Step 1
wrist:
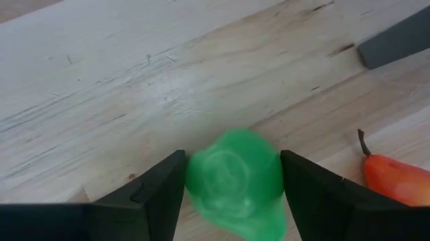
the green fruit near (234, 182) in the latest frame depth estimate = 3.4 inches
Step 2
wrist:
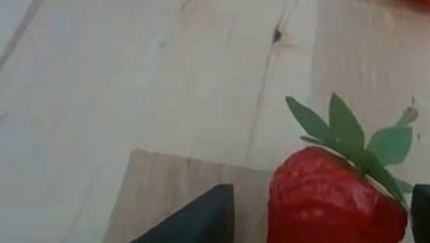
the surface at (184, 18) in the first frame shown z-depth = 4.3 inches
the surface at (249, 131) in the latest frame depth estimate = 4.9 inches
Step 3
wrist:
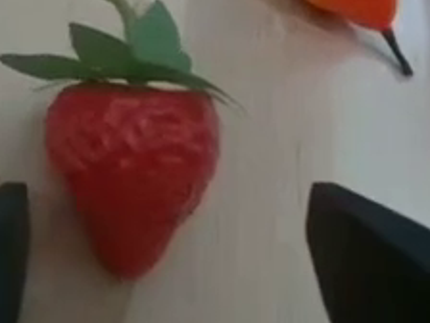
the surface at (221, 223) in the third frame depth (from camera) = 5.2 inches
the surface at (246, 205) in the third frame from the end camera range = 3.4 inches
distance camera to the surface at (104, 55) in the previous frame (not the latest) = 5.4 inches
